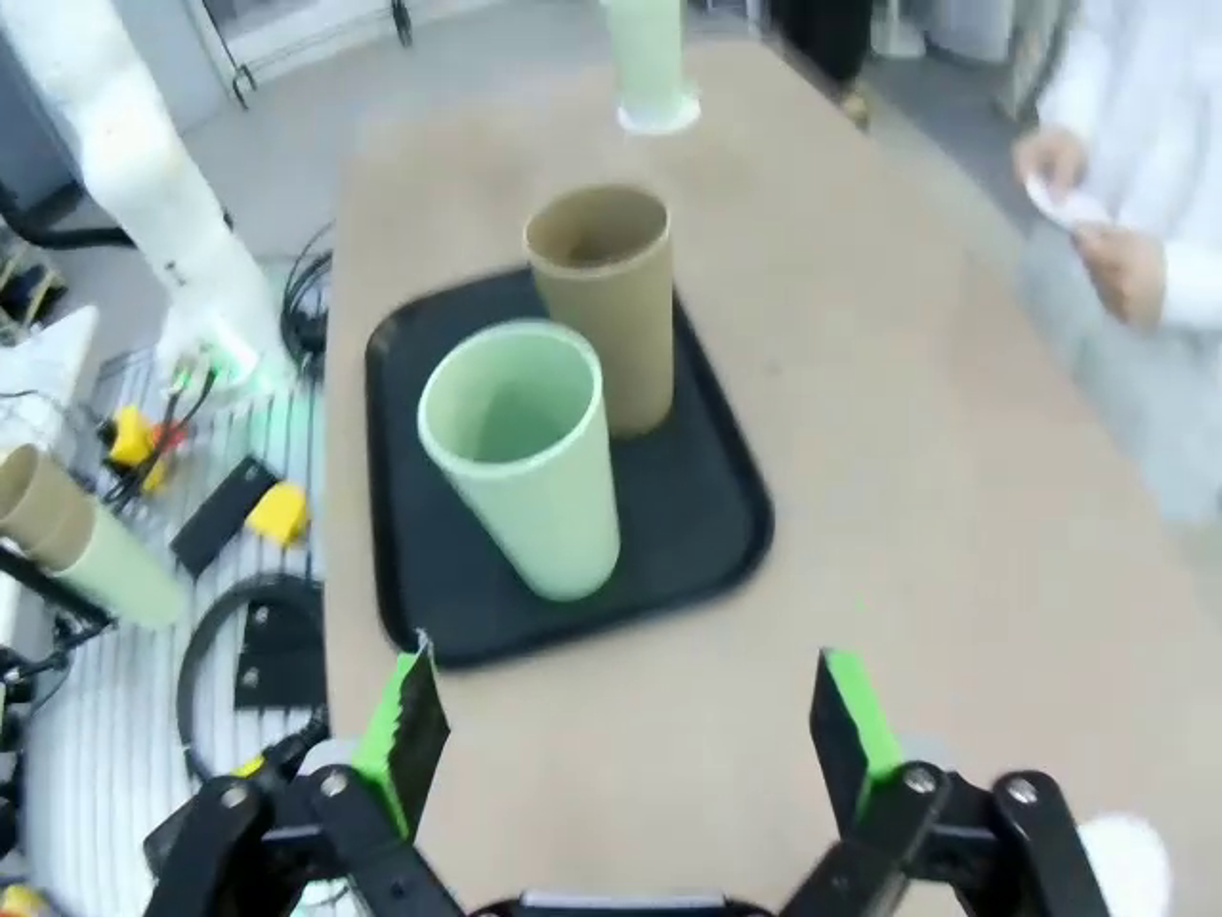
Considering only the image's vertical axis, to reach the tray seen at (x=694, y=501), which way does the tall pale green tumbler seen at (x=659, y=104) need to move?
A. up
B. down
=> B.
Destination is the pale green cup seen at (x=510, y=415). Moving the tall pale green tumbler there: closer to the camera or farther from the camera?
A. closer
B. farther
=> A.
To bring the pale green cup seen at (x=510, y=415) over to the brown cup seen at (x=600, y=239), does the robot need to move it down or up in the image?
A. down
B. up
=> B.
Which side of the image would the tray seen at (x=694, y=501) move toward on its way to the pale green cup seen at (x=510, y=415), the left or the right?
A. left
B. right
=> A.
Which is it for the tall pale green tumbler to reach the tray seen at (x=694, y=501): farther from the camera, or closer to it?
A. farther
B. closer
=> B.
